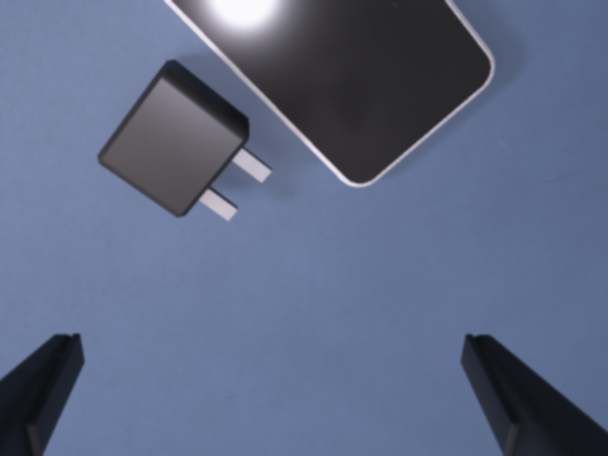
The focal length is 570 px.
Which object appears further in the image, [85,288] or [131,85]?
[85,288]

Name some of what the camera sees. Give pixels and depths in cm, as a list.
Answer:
- plug (180,143): 20.8 cm

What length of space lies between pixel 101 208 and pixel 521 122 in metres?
0.182

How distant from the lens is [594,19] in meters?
0.225

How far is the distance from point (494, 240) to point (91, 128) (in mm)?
184

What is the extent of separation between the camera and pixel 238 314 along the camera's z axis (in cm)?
27.4

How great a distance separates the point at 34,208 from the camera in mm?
242

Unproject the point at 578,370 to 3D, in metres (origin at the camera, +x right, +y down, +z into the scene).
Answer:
(0.143, 0.075, 0.305)

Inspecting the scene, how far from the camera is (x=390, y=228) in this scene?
0.850ft

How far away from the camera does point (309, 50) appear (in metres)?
0.213

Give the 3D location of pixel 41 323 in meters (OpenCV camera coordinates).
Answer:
(-0.127, 0.046, 0.268)

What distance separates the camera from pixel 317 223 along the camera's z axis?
255 millimetres

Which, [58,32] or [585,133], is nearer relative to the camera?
[58,32]

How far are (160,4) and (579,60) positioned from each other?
0.165 meters

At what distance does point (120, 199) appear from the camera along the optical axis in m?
0.243

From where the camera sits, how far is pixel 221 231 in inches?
9.97

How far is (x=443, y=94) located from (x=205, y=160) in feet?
0.315
